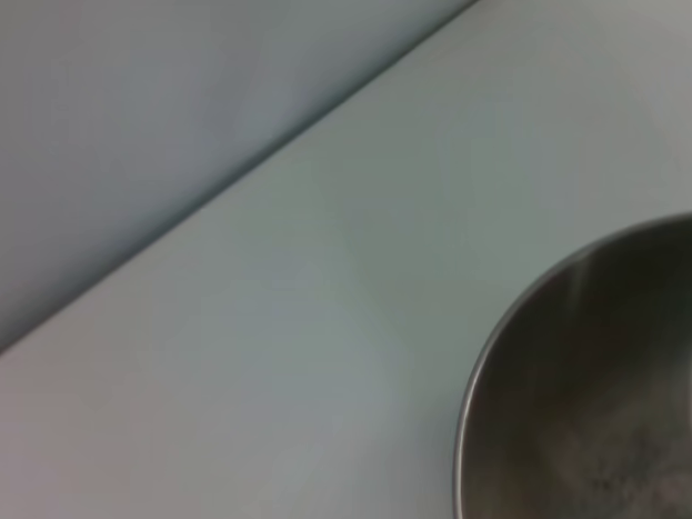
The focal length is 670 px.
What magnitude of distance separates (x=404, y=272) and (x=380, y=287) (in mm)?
16

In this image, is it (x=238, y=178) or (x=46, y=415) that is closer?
(x=46, y=415)

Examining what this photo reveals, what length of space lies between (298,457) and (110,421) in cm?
9.5

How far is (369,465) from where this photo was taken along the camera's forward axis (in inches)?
12.09

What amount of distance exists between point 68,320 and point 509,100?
299mm

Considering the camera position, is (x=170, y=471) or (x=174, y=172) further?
(x=174, y=172)

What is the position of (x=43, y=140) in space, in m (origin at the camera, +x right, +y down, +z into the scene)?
(-0.133, -0.052, 0.299)

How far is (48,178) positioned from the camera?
0.313m

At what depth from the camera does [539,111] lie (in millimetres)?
432

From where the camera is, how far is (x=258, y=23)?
351 millimetres

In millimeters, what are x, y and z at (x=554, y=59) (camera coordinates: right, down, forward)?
(140, -134, 460)

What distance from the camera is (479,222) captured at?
0.385 metres

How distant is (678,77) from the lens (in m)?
0.437

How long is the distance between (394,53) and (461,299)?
0.197 m

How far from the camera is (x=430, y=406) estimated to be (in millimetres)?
322

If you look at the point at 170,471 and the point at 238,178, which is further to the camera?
the point at 238,178

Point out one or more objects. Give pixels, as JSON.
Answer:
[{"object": "bowl", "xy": [588, 385]}]

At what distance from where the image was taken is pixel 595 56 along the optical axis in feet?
1.502
